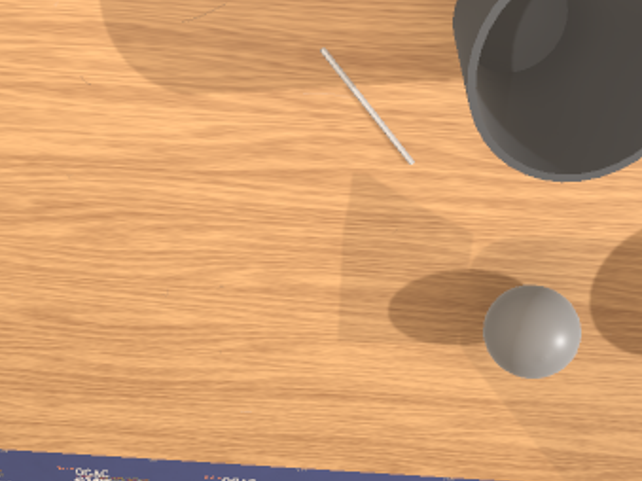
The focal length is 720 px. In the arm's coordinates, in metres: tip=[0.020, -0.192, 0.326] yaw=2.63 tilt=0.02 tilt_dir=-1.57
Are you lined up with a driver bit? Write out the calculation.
Driver bit: pixel (366, 105)
Where the gripper would land: (341, 41)
Offset right in the picture ≈ 0.013 m
Offset up in the picture ≈ -0.029 m
Picture right, in the arm's axes = (cos(yaw), sin(yaw)) = (cos(2.63), sin(2.63)) = (-0.872, 0.490)
Picture up, in the arm's axes = (-sin(yaw), cos(yaw)) = (-0.490, -0.872)
Move = offset right × picture right + offset up × picture up = 0.013 × (-0.872, 0.490) + (-0.029) × (-0.490, -0.872) = (0.003, 0.032) m
New position = tip + move = (0.020, -0.192) + (0.003, 0.032) = (0.023, -0.160) m
Length of the move = √(0.003² + 0.032²) = 0.032 m
Lined up (within 0.02 m)? 0.032 ≥ 0.02, so no
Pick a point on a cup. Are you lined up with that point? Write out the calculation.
Cup: pixel (578, 57)
Where the gripper would land: (341, 41)
Offset right in the picture ≈ 0.105 m
Offset up in the picture ≈ 0.001 m
Picture right, in the arm's axes = (cos(yaw), sin(yaw)) = (cos(2.63), sin(2.63)) = (-0.872, 0.490)
Picture up, in the arm's axes = (-sin(yaw), cos(yaw)) = (-0.490, -0.872)
Move = offset right × picture right + offset up × picture up = 0.105 × (-0.872, 0.490) + 0.001 × (-0.490, -0.872) = (-0.092, 0.051) m
New position = tip + move = (0.020, -0.192) + (-0.092, 0.051) = (-0.072, -0.141) m
Length of the move = √((-0.092)² + 0.051²) = 0.105 m
Lined up (within 0.02 m)? 0.105 ≥ 0.02, so no
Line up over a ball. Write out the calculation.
Ball: pixel (533, 332)
Where the gripper would land: (341, 41)
Offset right in the picture ≈ 0.103 m
Offset up in the picture ≈ -0.134 m
Picture right, in the arm's axes = (cos(yaw), sin(yaw)) = (cos(2.63), sin(2.63)) = (-0.872, 0.490)
Picture up, in the arm's axes = (-sin(yaw), cos(yaw)) = (-0.490, -0.872)
Move = offset right × picture right + offset up × picture up = 0.103 × (-0.872, 0.490) + (-0.134) × (-0.490, -0.872) = (-0.024, 0.167) m
New position = tip + move = (0.020, -0.192) + (-0.024, 0.167) = (-0.004, -0.025) m
Length of the move = √((-0.024)² + 0.167²) = 0.169 m
Lined up before the move (within 0.02 m)? 0.169 ≥ 0.02, so no
